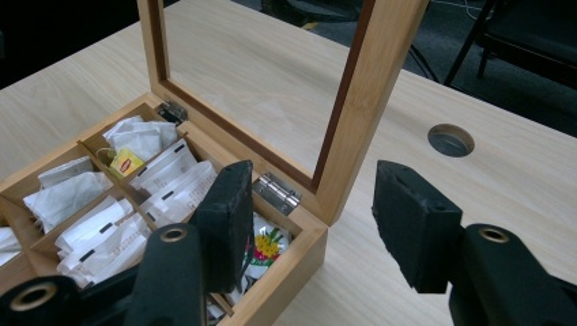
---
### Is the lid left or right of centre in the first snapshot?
Right.

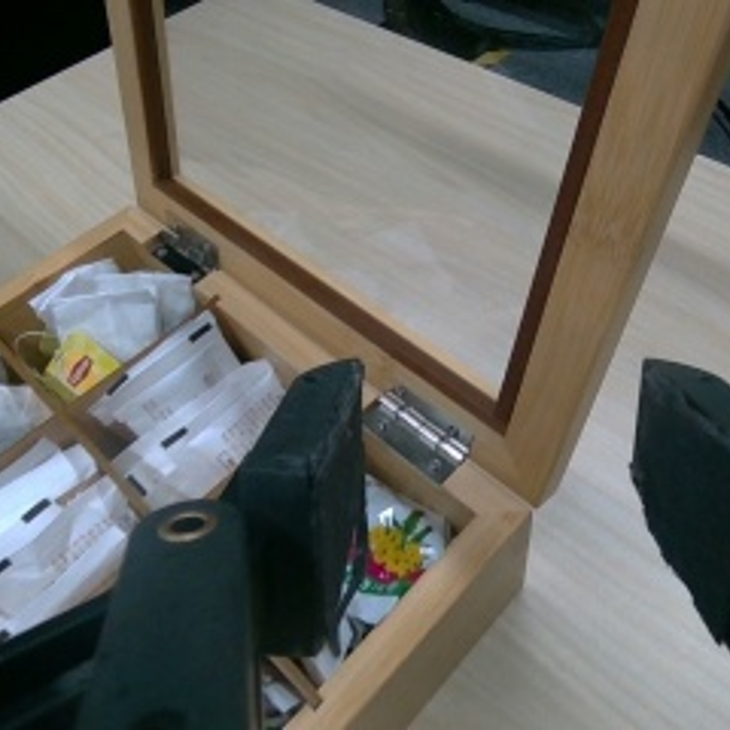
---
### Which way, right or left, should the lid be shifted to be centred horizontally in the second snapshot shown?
Left.

